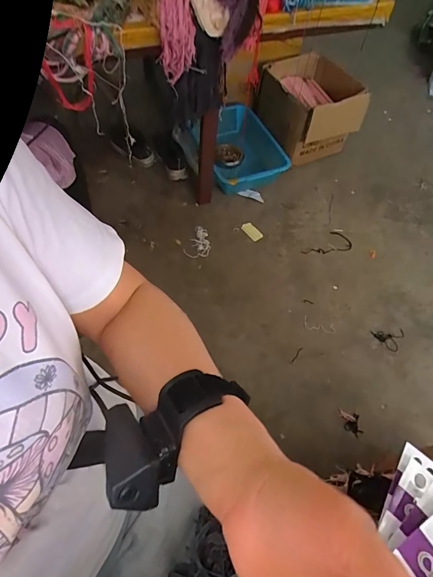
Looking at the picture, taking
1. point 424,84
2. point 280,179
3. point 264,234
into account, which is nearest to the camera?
point 264,234

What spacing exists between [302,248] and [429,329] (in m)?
0.487

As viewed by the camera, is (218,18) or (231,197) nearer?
(218,18)

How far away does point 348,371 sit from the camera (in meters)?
1.119

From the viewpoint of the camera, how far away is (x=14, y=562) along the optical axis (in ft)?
0.960

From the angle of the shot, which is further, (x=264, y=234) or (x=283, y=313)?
(x=264, y=234)

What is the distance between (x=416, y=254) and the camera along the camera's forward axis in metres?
1.383

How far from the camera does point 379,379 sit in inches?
43.68

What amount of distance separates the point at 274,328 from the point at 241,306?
126 mm

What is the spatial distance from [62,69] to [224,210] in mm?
752

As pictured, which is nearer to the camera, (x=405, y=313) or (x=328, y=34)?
(x=328, y=34)

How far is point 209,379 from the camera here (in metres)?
0.256

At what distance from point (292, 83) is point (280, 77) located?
5.6cm

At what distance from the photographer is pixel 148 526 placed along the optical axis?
412 mm

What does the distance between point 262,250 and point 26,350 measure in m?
1.176

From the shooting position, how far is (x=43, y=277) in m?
0.234

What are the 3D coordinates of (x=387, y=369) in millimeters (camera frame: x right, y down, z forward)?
(515, 244, 1129)

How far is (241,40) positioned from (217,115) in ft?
0.959

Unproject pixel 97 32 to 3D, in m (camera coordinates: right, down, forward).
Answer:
(-0.274, -0.588, 0.806)

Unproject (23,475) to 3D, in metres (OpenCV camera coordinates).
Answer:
(-0.114, 0.110, 0.216)

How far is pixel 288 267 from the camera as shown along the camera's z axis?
1.310 m

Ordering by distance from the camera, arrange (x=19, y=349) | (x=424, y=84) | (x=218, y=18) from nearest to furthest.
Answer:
(x=19, y=349) < (x=218, y=18) < (x=424, y=84)

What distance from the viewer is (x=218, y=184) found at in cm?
146.9
